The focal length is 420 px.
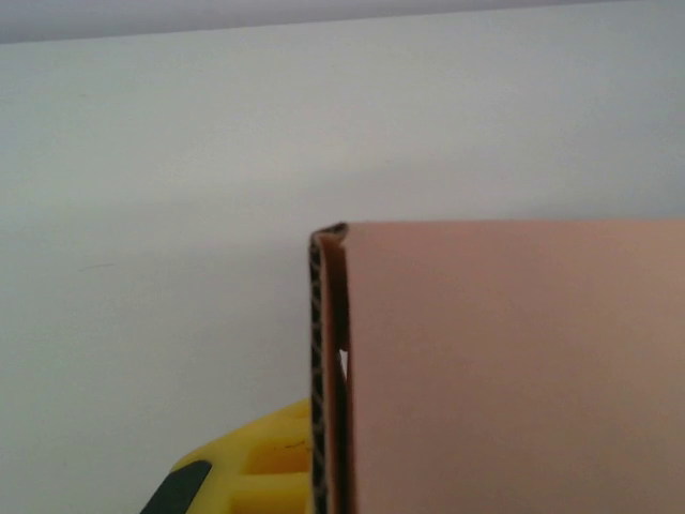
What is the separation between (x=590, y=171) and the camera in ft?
1.076

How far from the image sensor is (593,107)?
38.0 cm

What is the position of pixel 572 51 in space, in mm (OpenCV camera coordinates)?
(244, -215, 436)

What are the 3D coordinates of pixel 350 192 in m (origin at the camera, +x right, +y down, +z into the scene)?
(0.008, -0.045, 0.292)

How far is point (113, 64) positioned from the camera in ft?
1.163

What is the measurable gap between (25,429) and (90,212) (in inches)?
5.12

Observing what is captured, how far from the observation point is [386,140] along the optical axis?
1.077ft

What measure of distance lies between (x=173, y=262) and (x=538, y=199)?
254mm

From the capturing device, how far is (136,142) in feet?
0.991

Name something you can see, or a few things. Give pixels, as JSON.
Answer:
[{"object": "pink panel", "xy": [514, 375]}]

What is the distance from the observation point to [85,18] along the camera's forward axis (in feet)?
1.292

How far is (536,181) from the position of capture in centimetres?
31.6

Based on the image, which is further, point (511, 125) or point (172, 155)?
point (511, 125)

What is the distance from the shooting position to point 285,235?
26.6 cm

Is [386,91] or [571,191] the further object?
[386,91]

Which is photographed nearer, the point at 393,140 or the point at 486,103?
the point at 393,140

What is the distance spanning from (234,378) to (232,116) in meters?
0.211

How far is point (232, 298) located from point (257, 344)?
0.105 feet
